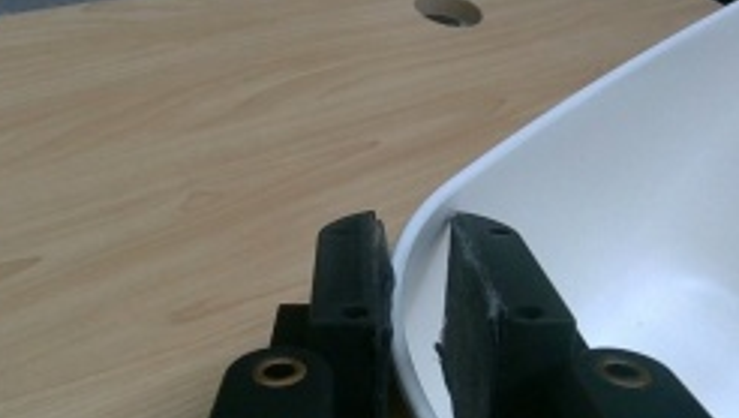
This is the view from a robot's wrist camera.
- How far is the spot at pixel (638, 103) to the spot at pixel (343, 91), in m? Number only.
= 0.21
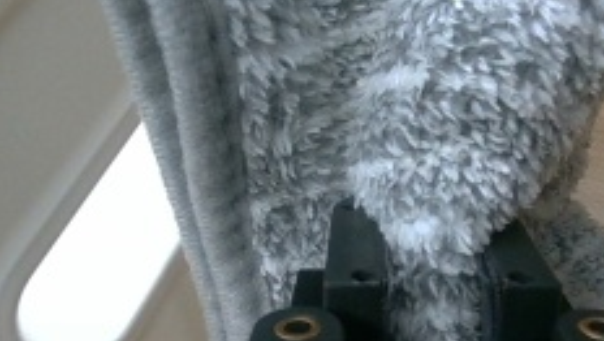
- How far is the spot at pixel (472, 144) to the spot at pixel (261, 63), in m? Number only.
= 0.04
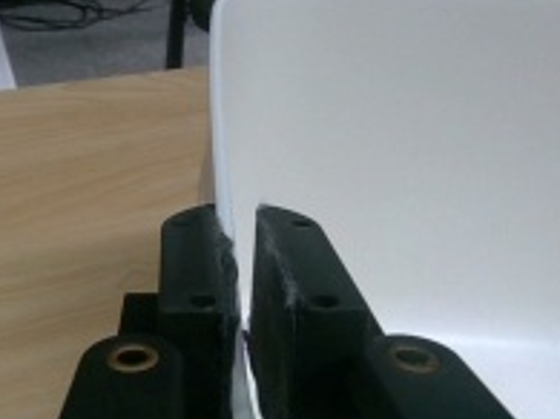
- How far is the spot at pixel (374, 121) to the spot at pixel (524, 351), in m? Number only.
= 0.12
